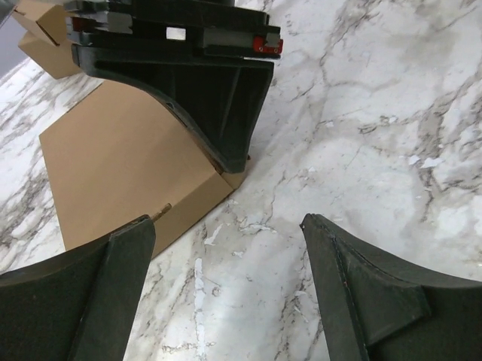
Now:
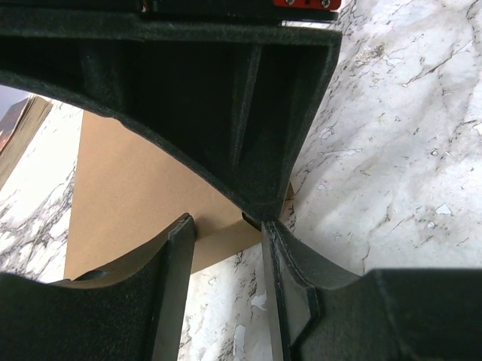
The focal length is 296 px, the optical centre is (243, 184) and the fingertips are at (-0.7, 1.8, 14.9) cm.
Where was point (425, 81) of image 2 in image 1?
[299, 100]
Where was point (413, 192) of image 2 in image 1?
[296, 162]
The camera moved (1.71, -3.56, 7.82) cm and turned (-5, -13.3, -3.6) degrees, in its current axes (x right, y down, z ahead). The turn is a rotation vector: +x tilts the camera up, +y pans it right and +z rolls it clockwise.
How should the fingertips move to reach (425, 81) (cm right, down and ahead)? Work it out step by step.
Same point in image 1: (299, 100)
Lens distortion: small
With the camera's turn undone = (299, 100) rotated by (5, 13.3, 3.6) degrees = (385, 70)
Shift in x = 385 - 425 = -40 px
Pixels from centre = 385 - 243 = 142 px
Depth = (focal length × move right - pixels from centre × move ahead) / shift = (296 × 1.71 - 142 × 7.82) / (-40) = (506.16 - 1110.44) / (-40) = -604.28 / (-40) = 15.1 cm
Right of the camera = (x - centre x) × depth / focal length = (425 - 243) × 15.1 / 296 = 9.3 cm
Down from the camera = (y - centre y) × depth / focal length = (81 - 184) × 15.1 / 296 = -5.3 cm
Offset = (right, down, depth) - fingertips = (9.3, -5.3, 15.1) - (-0.7, 1.8, 14.9) = (10.0, -7.1, 0.2) cm
Would closing now pinch that exact spot? no
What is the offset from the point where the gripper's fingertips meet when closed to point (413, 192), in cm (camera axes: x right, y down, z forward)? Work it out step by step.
Same point in image 1: (296, 162)
Lens distortion: small
With the camera's turn undone = (296, 162) rotated by (5, 13.3, 3.6) degrees = (375, 139)
Shift in y = 139 - 192 = -53 px
Pixels from centre = 139 - 184 = -45 px
Depth = (focal length × move down - pixels from centre × move ahead) / shift = (296 × (-3.56) - (-45) × 7.82) / (-53) = (-1053.76 - (-351.9)) / (-53) = -701.86 / (-53) = 13.2 cm
Right of the camera = (x - centre x) × depth / focal length = (413 - 243) × 13.2 / 296 = 7.6 cm
Down from the camera = (y - centre y) × depth / focal length = (192 - 184) × 13.2 / 296 = 0.4 cm
Offset = (right, down, depth) - fingertips = (7.6, 0.4, 13.2) - (-0.7, 1.8, 14.9) = (8.3, -1.4, -1.7) cm
Would closing now pinch that exact spot? no
